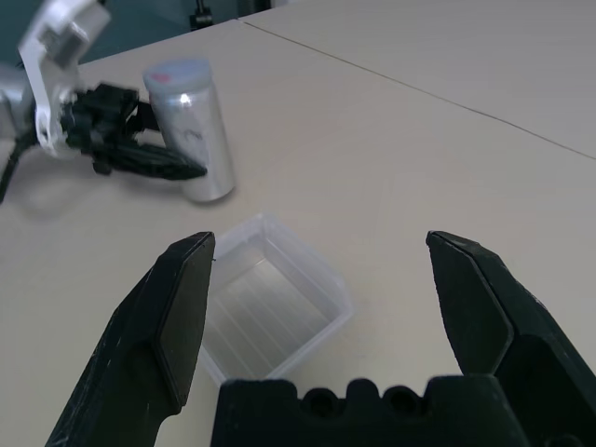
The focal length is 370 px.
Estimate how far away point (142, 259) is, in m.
0.34
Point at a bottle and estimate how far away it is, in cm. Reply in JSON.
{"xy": [181, 88], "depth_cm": 30.4}
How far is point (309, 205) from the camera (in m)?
0.38
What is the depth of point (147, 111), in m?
0.36
